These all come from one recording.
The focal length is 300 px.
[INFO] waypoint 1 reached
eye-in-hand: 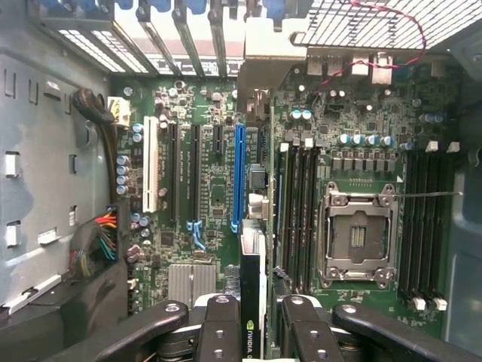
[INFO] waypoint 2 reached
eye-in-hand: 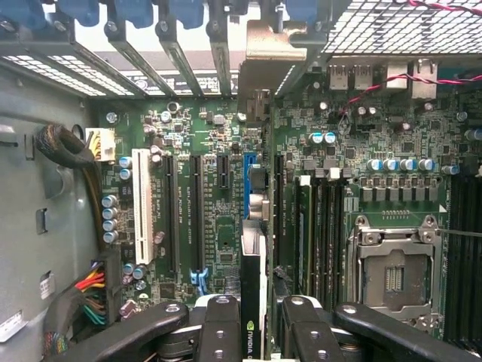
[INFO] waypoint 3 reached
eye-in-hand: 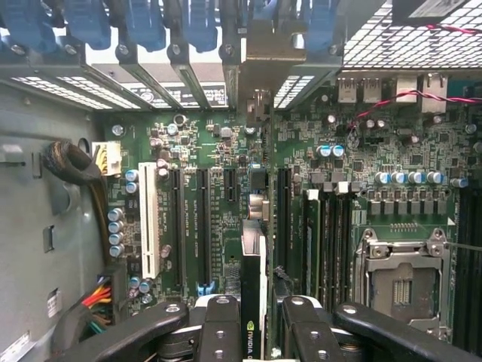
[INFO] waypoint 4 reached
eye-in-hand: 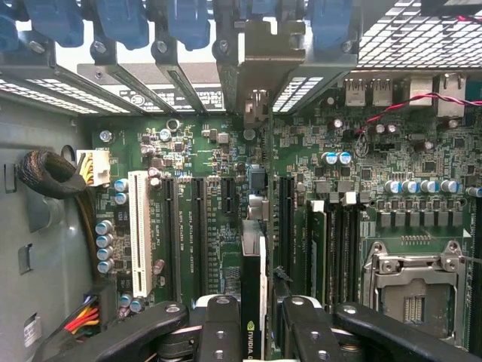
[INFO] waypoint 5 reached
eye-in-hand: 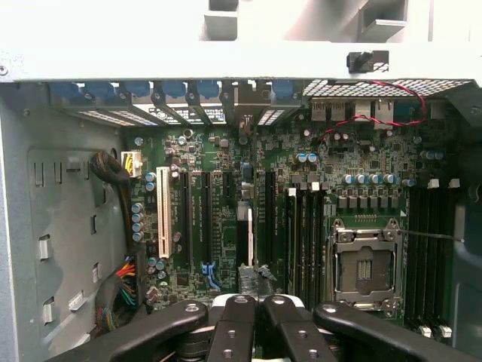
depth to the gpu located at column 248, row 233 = 22 centimeters
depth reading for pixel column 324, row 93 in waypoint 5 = 24 centimeters
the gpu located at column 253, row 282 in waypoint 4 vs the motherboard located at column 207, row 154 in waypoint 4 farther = The motherboard
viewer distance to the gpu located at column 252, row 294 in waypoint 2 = 12 centimeters
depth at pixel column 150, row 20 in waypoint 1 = 17 centimeters
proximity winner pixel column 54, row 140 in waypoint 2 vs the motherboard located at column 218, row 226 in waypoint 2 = Pixel column 54, row 140 in waypoint 2
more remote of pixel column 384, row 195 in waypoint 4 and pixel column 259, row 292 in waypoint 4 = Pixel column 384, row 195 in waypoint 4
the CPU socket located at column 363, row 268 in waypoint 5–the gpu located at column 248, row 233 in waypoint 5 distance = 15 centimeters
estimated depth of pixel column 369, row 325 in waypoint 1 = 9 centimeters
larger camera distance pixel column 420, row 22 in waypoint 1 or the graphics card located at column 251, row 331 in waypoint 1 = Pixel column 420, row 22 in waypoint 1
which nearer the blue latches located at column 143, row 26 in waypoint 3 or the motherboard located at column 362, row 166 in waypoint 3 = The blue latches
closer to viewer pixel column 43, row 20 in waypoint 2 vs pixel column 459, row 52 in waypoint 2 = Pixel column 43, row 20 in waypoint 2
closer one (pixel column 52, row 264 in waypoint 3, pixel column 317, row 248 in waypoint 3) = Pixel column 52, row 264 in waypoint 3
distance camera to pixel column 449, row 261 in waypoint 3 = 23 centimeters
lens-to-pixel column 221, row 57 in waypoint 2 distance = 14 centimeters
